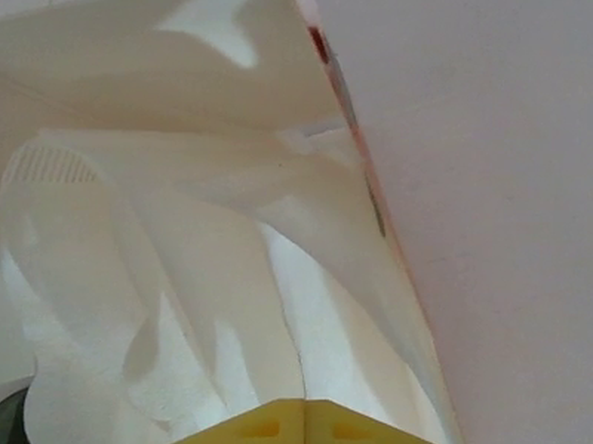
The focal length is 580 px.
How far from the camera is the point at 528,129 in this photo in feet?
0.644

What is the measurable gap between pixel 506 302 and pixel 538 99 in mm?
70

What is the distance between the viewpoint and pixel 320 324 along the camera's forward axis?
0.113 metres

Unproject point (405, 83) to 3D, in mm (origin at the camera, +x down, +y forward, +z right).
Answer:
(-47, 199, 37)

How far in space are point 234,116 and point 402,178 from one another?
8.0cm

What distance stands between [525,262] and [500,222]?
0.62 inches

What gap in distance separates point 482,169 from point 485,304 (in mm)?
45

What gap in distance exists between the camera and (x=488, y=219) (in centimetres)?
19.5

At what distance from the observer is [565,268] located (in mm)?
193

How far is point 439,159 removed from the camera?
197 millimetres

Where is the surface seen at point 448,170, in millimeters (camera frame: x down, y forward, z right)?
(-17, 197, 51)

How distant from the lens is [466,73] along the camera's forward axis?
0.198 m

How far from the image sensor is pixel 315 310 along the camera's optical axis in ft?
0.371

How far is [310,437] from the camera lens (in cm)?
7.7

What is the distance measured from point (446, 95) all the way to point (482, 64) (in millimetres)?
16

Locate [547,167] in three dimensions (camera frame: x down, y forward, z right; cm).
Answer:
(-1.8, 19.5, 8.5)

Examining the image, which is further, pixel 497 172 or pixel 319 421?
pixel 497 172

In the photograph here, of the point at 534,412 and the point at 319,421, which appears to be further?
the point at 534,412

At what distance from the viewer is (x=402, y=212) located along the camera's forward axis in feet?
0.646

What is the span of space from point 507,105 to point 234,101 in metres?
0.107
